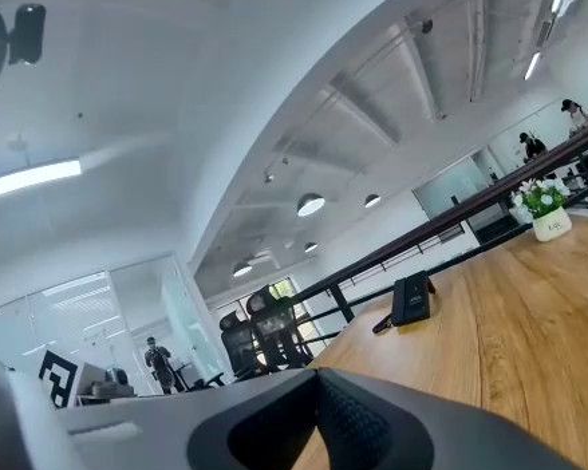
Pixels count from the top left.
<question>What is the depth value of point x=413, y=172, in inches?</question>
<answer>206.4 in.</answer>
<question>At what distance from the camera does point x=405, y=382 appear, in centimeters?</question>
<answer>28.3 cm.</answer>
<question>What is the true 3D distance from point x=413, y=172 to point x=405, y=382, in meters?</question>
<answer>6.272 m.</answer>
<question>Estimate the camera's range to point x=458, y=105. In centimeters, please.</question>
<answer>391.0 cm.</answer>
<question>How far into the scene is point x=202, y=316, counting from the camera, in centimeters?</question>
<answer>264.7 cm.</answer>
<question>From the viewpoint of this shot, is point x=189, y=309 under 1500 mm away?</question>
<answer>No.</answer>
